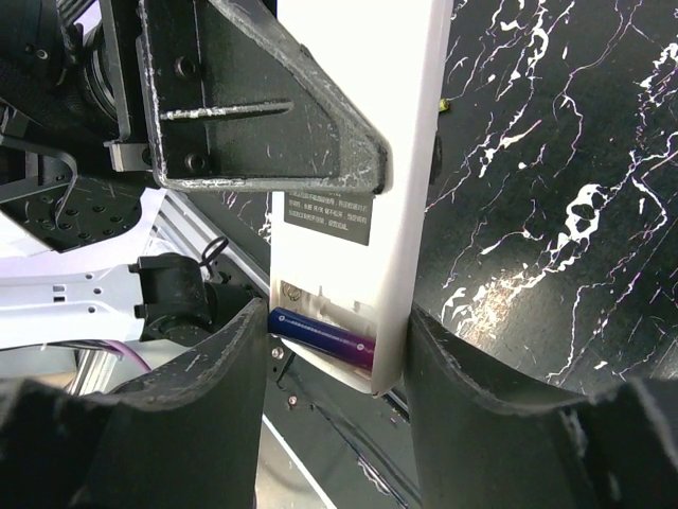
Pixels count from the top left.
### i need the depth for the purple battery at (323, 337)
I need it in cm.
13.4 centimetres

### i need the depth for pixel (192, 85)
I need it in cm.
13.7 centimetres

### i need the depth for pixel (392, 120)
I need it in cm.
10.2 centimetres

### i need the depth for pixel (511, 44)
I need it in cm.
36.3 centimetres

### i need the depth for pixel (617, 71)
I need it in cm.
30.7 centimetres

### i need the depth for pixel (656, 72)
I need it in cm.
29.1 centimetres

